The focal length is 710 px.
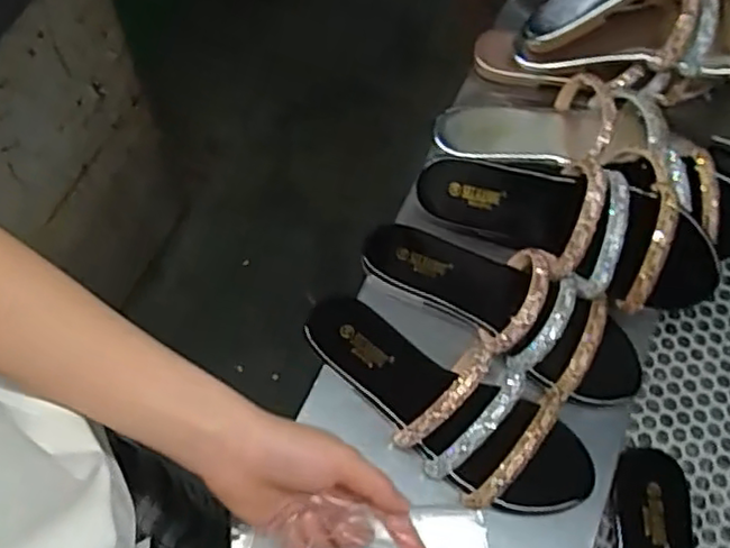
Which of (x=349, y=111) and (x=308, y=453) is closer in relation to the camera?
(x=308, y=453)

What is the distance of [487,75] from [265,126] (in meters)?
0.939

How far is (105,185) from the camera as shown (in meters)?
1.215

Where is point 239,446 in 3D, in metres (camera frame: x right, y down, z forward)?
(-0.070, 0.096, 0.398)

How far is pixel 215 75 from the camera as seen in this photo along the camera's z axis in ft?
5.237

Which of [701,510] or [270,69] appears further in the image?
[270,69]

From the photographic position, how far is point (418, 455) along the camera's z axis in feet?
1.778

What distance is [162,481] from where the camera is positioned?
66.0 centimetres

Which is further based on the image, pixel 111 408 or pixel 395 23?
pixel 395 23

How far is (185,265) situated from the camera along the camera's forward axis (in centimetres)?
147.1

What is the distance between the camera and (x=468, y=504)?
0.523 meters

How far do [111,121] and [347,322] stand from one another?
2.406ft

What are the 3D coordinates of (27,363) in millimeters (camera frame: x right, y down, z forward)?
(-173, 46, 365)

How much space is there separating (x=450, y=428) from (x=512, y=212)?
19.0 centimetres

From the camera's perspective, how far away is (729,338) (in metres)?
0.627

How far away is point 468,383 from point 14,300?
0.296 metres

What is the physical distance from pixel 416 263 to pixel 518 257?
0.087 meters

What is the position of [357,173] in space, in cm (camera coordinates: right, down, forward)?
(-1.6, -21.9, 154.4)

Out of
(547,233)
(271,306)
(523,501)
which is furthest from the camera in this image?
(271,306)

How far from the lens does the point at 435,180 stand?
0.609 metres

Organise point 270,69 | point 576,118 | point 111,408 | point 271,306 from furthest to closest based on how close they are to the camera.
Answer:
point 270,69
point 271,306
point 576,118
point 111,408

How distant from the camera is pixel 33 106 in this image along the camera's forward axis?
0.956 m

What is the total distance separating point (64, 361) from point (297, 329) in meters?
1.085
